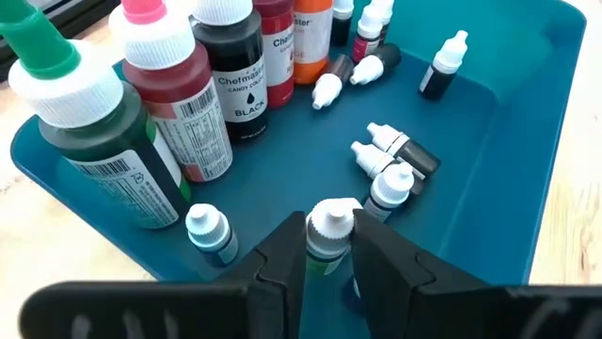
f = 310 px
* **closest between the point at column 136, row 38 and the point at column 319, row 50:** The point at column 136, row 38
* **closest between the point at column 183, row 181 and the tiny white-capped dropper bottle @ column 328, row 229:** The tiny white-capped dropper bottle @ column 328, row 229
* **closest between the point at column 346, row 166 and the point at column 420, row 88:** The point at column 346, row 166
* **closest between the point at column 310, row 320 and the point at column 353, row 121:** The point at column 310, row 320
